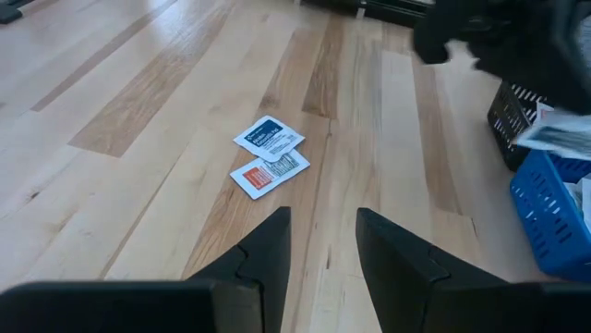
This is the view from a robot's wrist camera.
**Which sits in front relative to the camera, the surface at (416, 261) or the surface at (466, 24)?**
The surface at (416, 261)

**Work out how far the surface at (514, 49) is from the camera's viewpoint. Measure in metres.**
0.207 meters

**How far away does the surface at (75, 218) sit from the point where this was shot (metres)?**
0.206 meters

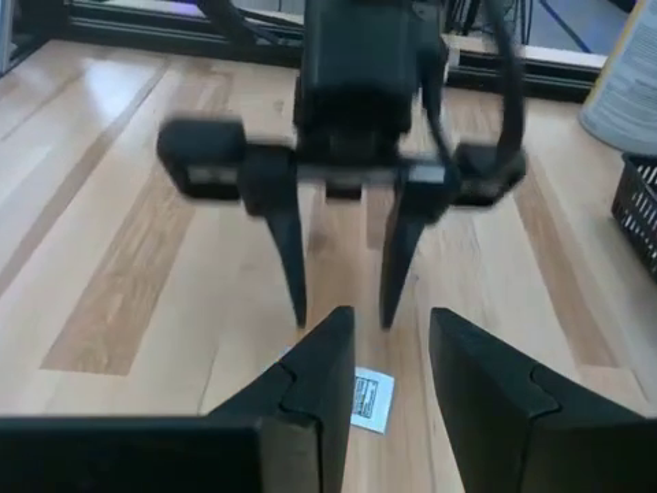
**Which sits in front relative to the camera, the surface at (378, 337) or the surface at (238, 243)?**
The surface at (378, 337)

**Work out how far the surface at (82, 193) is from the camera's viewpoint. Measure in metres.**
0.345 meters

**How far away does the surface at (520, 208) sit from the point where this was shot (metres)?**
0.375 meters

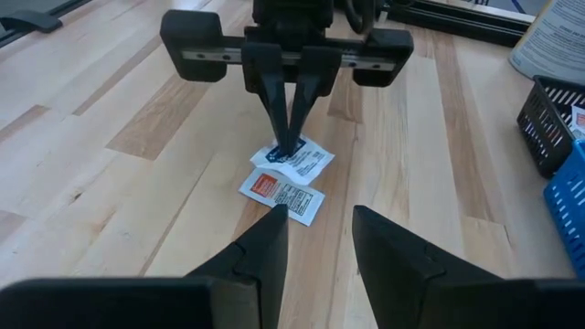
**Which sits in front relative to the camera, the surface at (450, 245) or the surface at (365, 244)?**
The surface at (365, 244)

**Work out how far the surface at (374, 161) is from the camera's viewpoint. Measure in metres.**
0.282 meters

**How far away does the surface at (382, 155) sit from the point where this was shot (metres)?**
0.288 meters

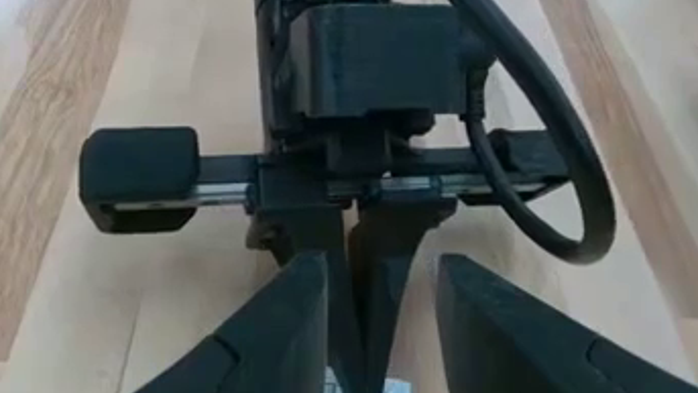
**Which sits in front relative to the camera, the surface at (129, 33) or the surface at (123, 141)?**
The surface at (123, 141)

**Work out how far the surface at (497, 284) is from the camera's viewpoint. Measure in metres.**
0.094 meters

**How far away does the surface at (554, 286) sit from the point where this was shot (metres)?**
0.288 meters

